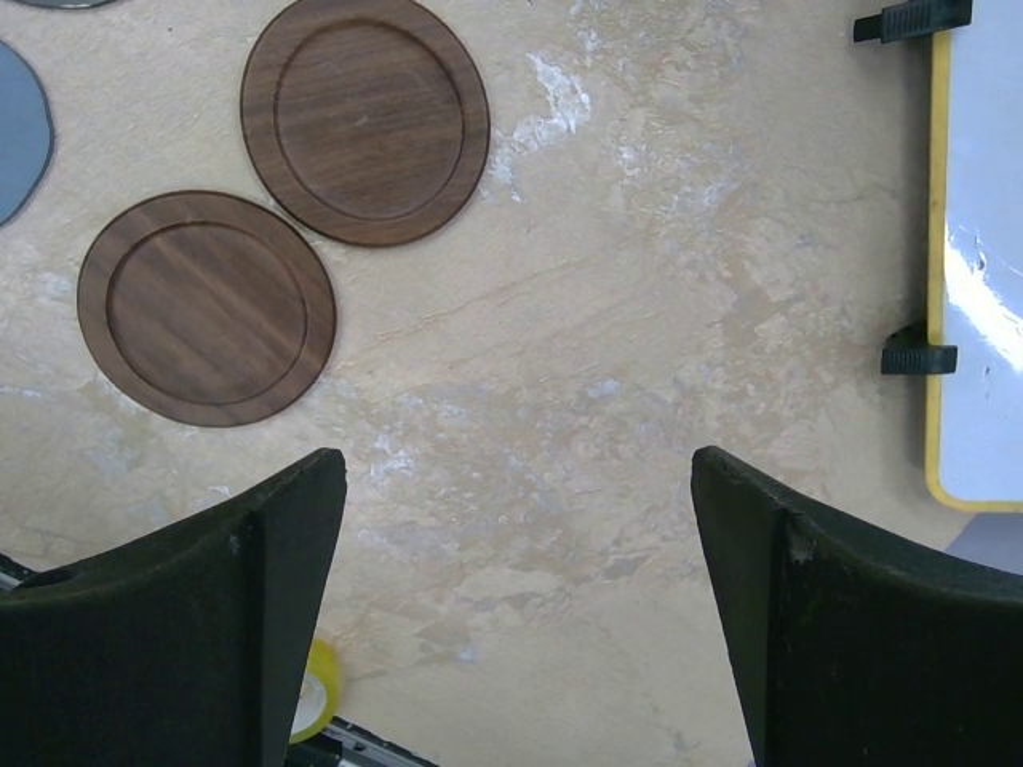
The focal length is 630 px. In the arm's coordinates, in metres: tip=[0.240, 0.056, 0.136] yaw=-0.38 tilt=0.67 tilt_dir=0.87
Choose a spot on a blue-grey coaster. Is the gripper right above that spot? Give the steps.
Blue-grey coaster: pixel (26, 127)
Where the gripper would land: (446, 353)
Gap right in the image ≈ -0.140 m
Gap up in the image ≈ 0.086 m
Image right, in the arm's axes = (cos(yaw), sin(yaw)) = (cos(-0.38), sin(-0.38)) = (0.929, -0.371)
Image up, in the arm's axes = (-sin(yaw), cos(yaw)) = (0.371, 0.929)
Move = gap right · image right + gap up · image up = -0.140 · (0.929, -0.371) + 0.086 · (0.371, 0.929) = (-0.098, 0.132) m
Target = tip + move = (0.240, 0.056) + (-0.098, 0.132) = (0.142, 0.188) m
Distance to move = √((-0.098)² + 0.132²) = 0.164 m
Lined up (within 0.02 m)? 0.164 ≥ 0.02, so no
